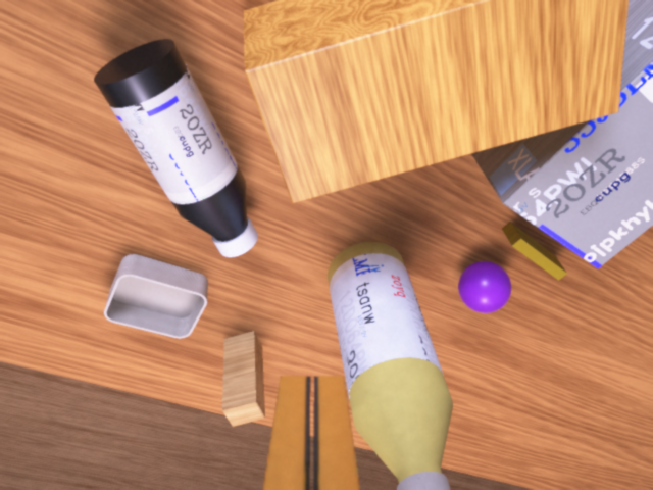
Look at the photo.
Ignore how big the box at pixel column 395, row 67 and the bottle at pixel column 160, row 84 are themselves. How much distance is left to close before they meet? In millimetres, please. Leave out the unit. 34
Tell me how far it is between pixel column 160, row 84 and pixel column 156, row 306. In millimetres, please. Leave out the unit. 217
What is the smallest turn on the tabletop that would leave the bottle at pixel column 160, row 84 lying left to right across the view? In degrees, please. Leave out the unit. 71
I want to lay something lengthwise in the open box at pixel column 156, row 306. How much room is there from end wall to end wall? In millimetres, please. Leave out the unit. 66
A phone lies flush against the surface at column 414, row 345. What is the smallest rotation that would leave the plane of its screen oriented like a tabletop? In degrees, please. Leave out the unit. 90
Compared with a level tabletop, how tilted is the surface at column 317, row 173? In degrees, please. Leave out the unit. 0
